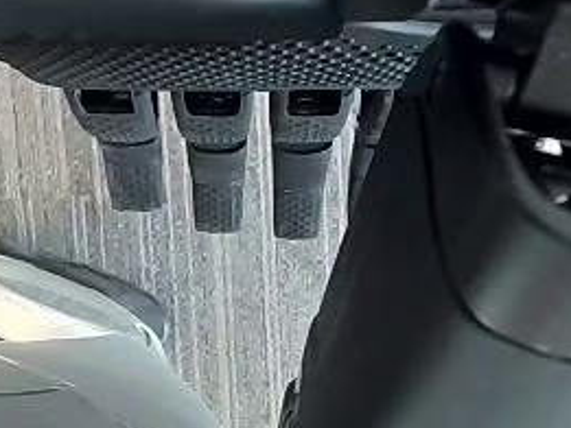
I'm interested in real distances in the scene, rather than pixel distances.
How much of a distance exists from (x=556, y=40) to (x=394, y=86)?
4.3cm

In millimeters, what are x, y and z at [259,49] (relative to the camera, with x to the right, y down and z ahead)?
(-4, -24, 96)

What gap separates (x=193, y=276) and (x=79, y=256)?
4.18 inches

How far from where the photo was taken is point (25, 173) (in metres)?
0.586

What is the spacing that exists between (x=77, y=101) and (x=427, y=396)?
0.319 feet

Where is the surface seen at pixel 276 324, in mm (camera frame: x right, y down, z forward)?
(-8, 107, 631)

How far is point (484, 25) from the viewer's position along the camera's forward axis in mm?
65

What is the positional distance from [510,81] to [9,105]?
58.2 cm

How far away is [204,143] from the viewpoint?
16.8 cm

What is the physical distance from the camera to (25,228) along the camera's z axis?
1.943ft

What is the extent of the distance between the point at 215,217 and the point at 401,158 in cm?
13.5

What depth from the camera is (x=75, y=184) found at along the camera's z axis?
59.5 centimetres

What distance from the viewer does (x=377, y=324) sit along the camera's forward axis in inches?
2.93

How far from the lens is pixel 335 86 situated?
0.332 ft

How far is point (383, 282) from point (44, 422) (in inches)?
2.89

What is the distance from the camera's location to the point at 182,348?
0.614m

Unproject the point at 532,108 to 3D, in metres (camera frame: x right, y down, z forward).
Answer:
(0.023, -0.010, 0.063)

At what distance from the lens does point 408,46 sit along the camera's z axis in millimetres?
89
